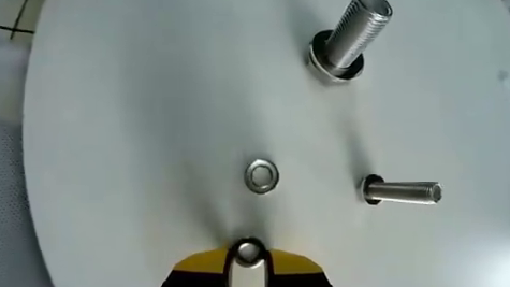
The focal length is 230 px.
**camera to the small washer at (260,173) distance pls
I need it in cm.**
13 cm

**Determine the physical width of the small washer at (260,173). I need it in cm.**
2 cm

